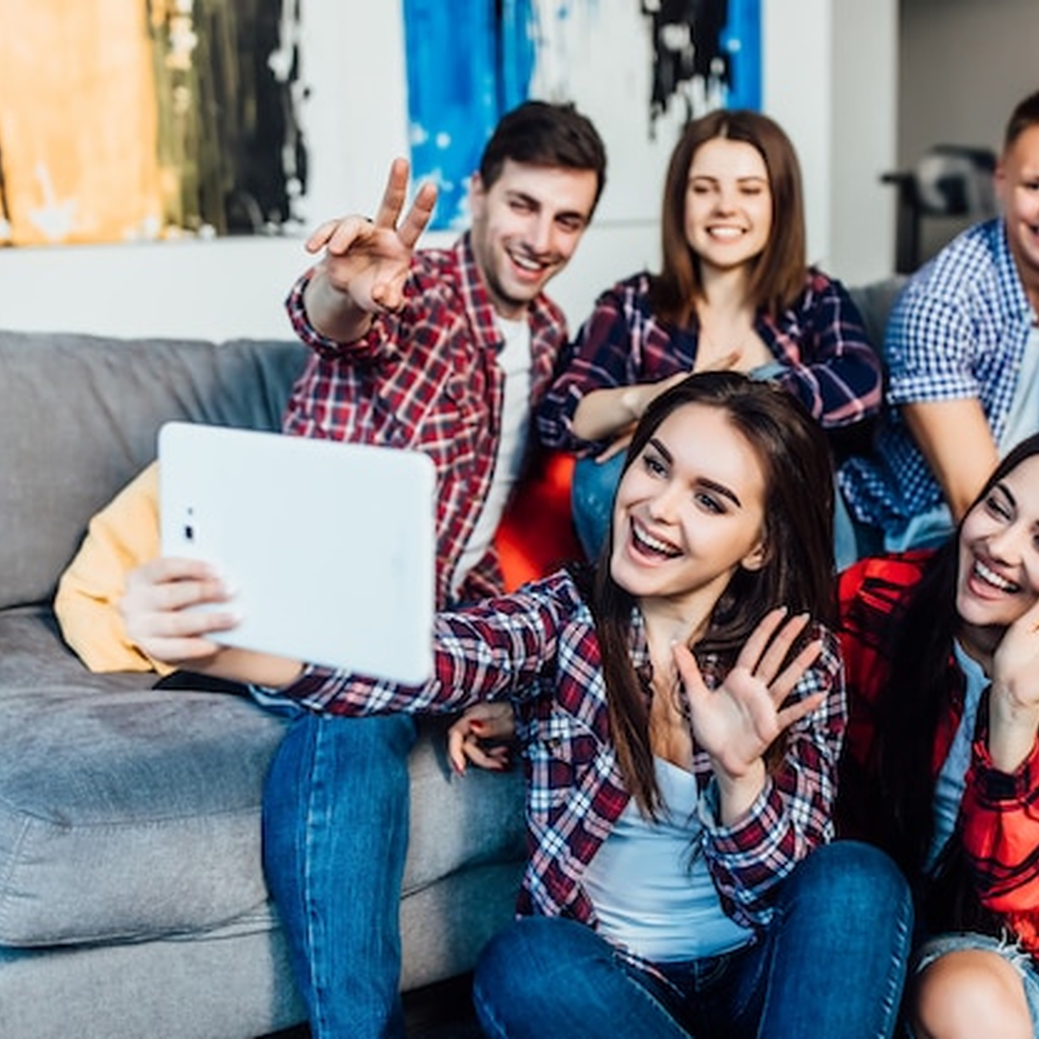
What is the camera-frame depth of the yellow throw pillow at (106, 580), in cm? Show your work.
Opposite edges: (152, 461), (166, 674)
Actual size across the view ≈ 28.8 cm
Size in pixels = √((166 - 152)² + (674 - 461)²) = 213 px
Focal length ≈ 1470 px
Distance from the camera = focal length × actual size / size in pixels = 1470 × 28.8 / 213 = 198.8 cm
